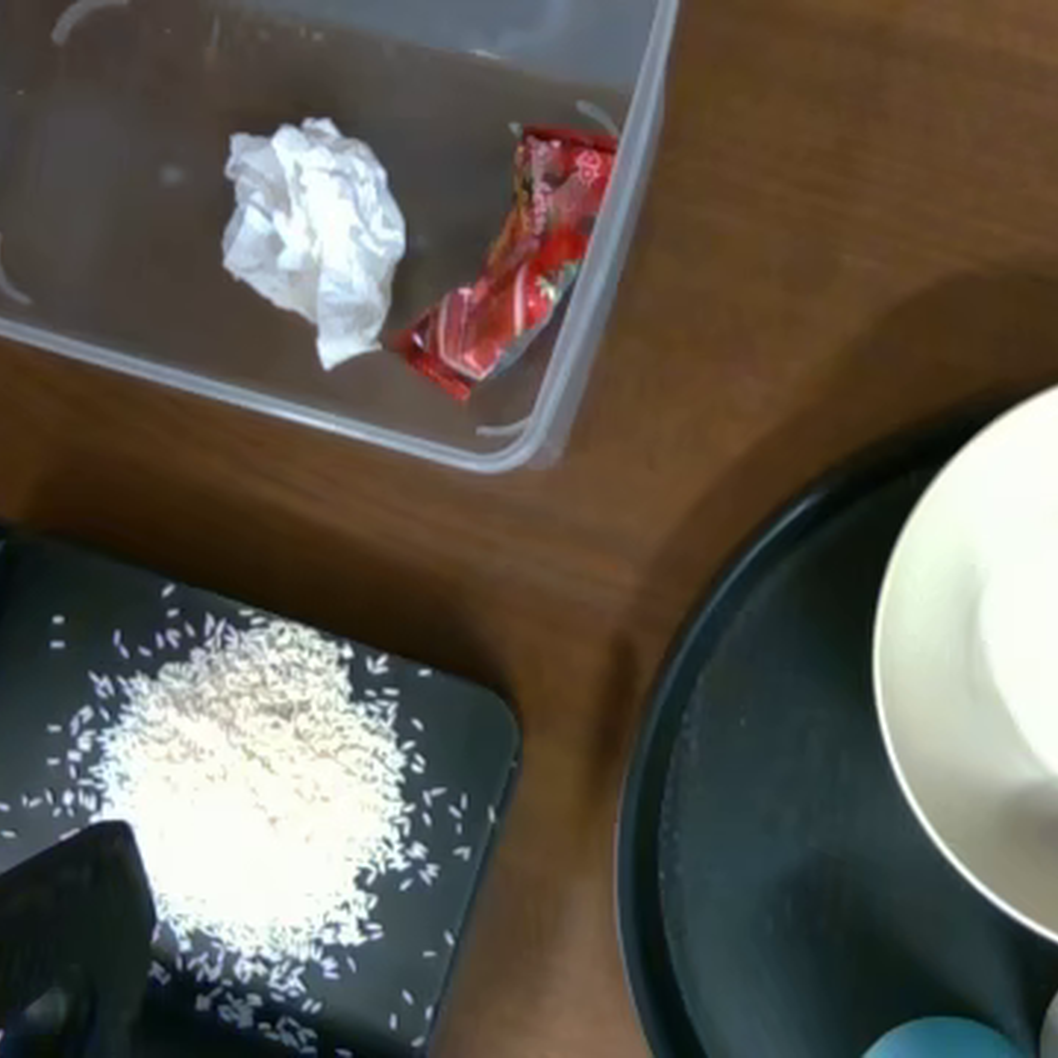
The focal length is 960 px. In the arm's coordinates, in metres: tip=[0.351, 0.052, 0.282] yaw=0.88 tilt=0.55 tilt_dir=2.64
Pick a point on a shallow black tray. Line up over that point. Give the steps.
Shallow black tray: at (815, 936)
Spot straight below the gripper: (700, 675)
Gap right in the picture ≈ 0.044 m
Gap up in the picture ≈ -0.101 m
Picture right, in the arm's axes = (cos(yaw), sin(yaw)) = (cos(0.88), sin(0.88)) = (0.637, 0.771)
Picture up, in the arm's axes = (-sin(yaw), cos(yaw)) = (-0.771, 0.637)
Move = gap right * picture right + gap up * picture up = 0.044 * (0.637, 0.771) + (-0.101) * (-0.771, 0.637) = (0.106, -0.030) m
Target = tip + move = (0.351, 0.052) + (0.106, -0.030) = (0.457, 0.022) m
Distance to move = sqrt(0.106^2 + (-0.030)^2) = 0.110 m
Lined up before the move (within 0.02 m)? 0.110 >= 0.02, so no
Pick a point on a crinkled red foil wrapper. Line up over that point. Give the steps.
Crinkled red foil wrapper: at (471, 336)
Spot straight below the gripper: (700, 675)
Gap right in the picture ≈ -0.088 m
Gap up in the picture ≈ 0.130 m
Picture right, in the arm's axes = (cos(yaw), sin(yaw)) = (cos(0.88), sin(0.88)) = (0.637, 0.771)
Picture up, in the arm's axes = (-sin(yaw), cos(yaw)) = (-0.771, 0.637)
Move = gap right * picture right + gap up * picture up = -0.088 * (0.637, 0.771) + 0.130 * (-0.771, 0.637) = (-0.156, 0.015) m
Target = tip + move = (0.351, 0.052) + (-0.156, 0.015) = (0.195, 0.067) m
Distance to move = sqrt((-0.156)^2 + 0.015^2) = 0.157 m
Lined up before the move (within 0.02 m)? 0.157 >= 0.02, so no
